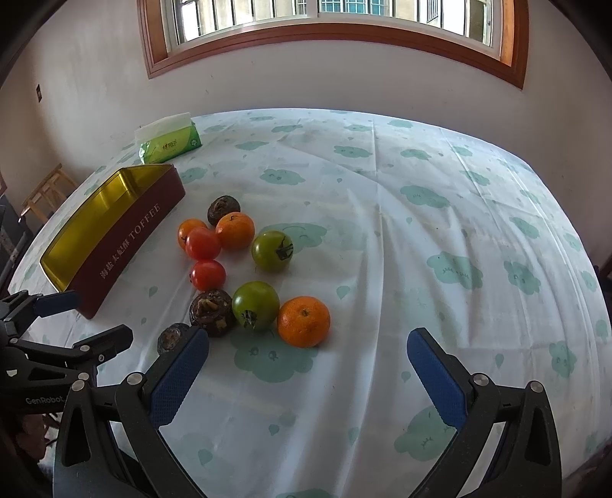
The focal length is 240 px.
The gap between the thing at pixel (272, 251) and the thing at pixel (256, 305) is 2.9cm.
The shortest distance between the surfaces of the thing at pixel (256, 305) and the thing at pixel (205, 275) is 3.3cm.
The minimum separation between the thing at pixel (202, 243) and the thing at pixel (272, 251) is 3.2cm.
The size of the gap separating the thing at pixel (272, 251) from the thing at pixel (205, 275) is 2.7cm.
